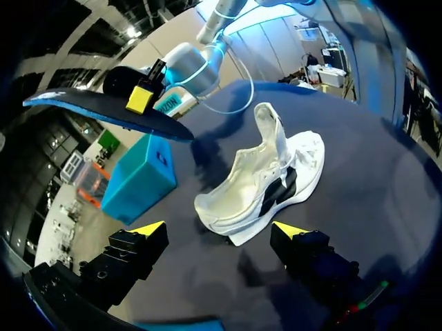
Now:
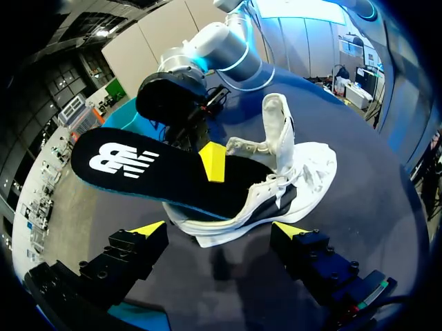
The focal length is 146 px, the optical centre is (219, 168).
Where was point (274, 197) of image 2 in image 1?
[279, 179]
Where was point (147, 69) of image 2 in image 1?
hidden
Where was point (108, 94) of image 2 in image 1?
[102, 147]
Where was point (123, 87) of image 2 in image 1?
[116, 136]
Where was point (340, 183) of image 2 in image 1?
[333, 156]
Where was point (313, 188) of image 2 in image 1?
[309, 166]
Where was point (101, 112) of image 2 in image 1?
[100, 166]
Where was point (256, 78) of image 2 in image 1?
[238, 97]
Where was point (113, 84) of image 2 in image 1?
[105, 136]
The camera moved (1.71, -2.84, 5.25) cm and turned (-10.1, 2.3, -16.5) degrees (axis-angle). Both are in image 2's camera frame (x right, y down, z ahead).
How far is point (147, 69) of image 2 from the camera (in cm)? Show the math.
In image 1: hidden, so can't triangulate
Estimated depth ≈ 174.9 cm
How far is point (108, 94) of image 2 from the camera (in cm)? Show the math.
In image 1: (102, 147)
Lens distortion: too large to triangulate
Estimated depth ≈ 486.7 cm
